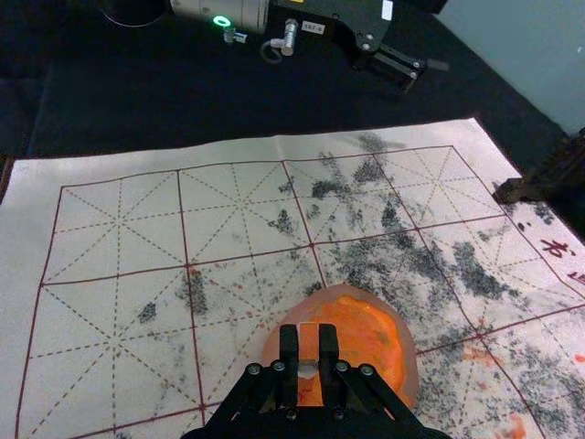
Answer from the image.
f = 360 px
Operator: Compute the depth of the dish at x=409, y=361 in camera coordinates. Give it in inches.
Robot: 9.0 inches.
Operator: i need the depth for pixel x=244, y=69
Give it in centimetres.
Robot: 44.7 centimetres.
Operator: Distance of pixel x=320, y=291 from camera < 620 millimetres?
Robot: Yes.
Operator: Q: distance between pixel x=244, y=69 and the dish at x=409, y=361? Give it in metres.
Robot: 0.377 metres.
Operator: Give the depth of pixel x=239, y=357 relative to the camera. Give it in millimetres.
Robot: 234 millimetres.
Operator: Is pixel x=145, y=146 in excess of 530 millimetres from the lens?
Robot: No.
